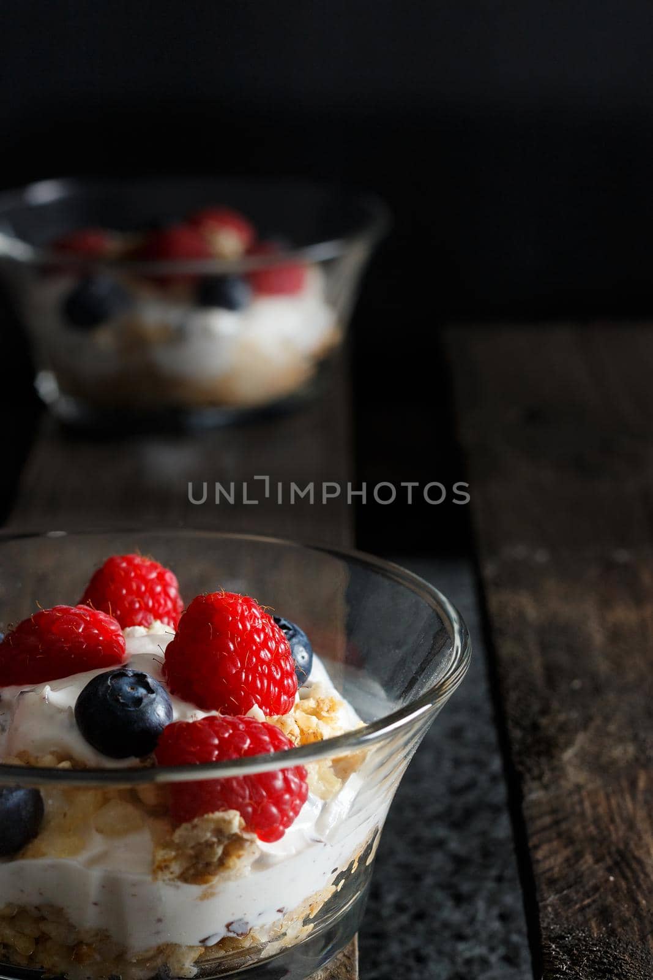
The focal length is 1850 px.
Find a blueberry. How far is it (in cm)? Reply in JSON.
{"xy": [123, 713], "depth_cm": 28.8}
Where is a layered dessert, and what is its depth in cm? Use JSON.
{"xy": [178, 316], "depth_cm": 48.0}
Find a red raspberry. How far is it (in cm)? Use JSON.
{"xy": [233, 791], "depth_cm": 28.1}
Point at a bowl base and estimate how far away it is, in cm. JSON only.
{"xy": [161, 416], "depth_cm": 49.1}
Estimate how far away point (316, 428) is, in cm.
49.7
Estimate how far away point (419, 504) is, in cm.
64.9
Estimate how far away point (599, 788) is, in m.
0.34
